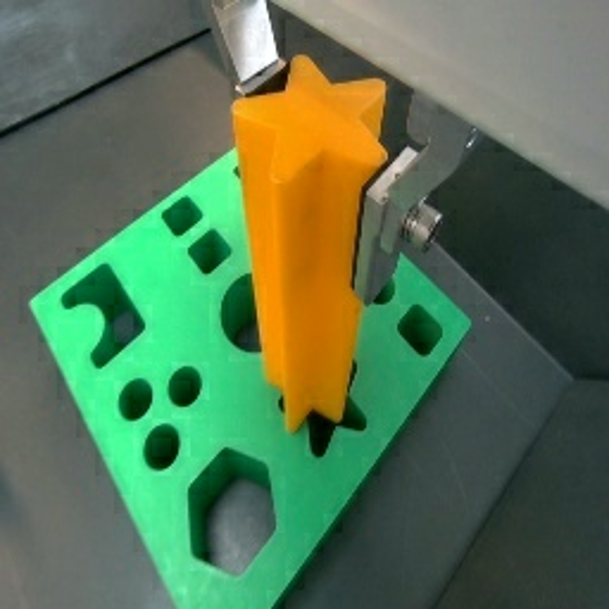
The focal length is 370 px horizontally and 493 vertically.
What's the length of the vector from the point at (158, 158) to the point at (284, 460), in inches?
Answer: ~11.7 in
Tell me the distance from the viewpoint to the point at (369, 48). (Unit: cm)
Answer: ~8.5 cm
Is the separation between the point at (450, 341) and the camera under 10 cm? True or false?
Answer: false
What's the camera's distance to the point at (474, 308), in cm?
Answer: ~32.6 cm
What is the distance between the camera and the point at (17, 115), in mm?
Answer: ~415 mm
